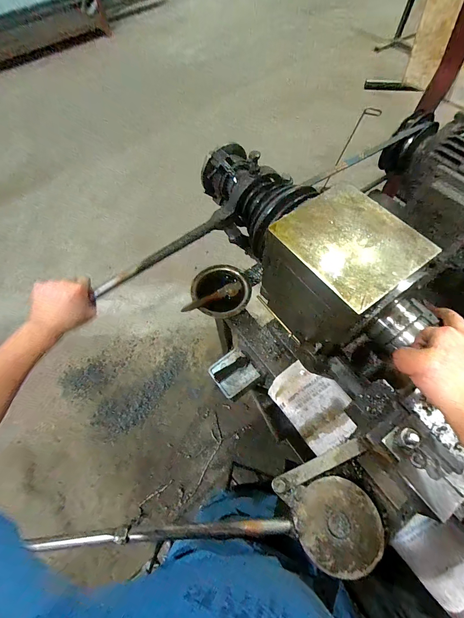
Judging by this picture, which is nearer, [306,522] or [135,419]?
[306,522]

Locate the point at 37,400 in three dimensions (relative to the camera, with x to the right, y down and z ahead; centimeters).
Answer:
(-90.8, 42.8, 131.6)

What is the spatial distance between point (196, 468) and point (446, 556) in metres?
0.906

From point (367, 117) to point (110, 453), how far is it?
1872 millimetres

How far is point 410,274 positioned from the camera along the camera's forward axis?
1.155 ft

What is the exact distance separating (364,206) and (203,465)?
1134 mm

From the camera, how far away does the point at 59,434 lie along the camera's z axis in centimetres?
127.6

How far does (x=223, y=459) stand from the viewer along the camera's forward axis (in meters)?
1.181

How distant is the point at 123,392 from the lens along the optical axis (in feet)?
4.402

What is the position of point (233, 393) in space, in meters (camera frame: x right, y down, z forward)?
(0.003, 0.194, 0.648)

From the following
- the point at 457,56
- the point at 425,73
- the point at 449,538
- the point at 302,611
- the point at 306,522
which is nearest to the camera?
the point at 302,611

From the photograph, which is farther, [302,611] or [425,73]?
[425,73]

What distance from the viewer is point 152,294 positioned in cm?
153.0

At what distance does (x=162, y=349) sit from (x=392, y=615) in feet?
3.850

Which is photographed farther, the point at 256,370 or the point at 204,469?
the point at 204,469

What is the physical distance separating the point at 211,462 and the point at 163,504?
0.774 feet

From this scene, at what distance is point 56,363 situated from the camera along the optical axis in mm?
1328

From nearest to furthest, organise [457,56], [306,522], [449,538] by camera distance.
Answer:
[306,522], [449,538], [457,56]

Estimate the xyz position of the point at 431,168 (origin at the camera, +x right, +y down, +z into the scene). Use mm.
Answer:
(361, -254, 512)

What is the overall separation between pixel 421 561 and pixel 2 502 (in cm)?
141.4

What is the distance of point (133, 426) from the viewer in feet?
4.186

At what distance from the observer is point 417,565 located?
1.466 ft

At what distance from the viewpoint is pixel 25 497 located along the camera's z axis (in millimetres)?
1137
